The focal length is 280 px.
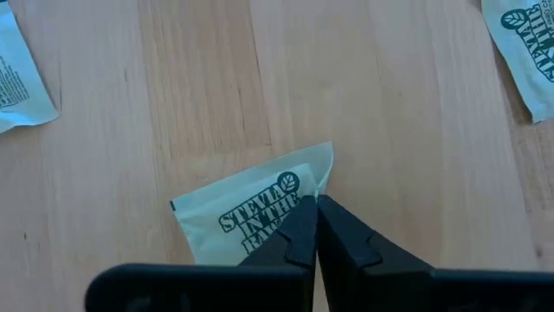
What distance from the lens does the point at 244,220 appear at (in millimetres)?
111

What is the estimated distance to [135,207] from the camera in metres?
0.113

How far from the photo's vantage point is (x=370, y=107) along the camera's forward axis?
11.2 centimetres

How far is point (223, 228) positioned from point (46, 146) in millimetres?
81

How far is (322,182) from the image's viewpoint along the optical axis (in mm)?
111

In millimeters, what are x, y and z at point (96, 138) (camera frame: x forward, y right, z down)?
(114, -75, -8)

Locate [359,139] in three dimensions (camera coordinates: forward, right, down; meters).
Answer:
(0.112, 0.032, -0.008)

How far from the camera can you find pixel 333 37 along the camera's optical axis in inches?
4.47

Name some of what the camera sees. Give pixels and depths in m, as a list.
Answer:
- green packet (252, 212): 0.111 m

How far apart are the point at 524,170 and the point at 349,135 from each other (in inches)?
2.79

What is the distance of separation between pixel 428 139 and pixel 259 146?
6.7 centimetres

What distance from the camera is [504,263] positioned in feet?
0.358

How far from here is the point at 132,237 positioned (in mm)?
112

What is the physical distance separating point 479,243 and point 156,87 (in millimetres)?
144

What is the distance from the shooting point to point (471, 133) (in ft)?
0.364
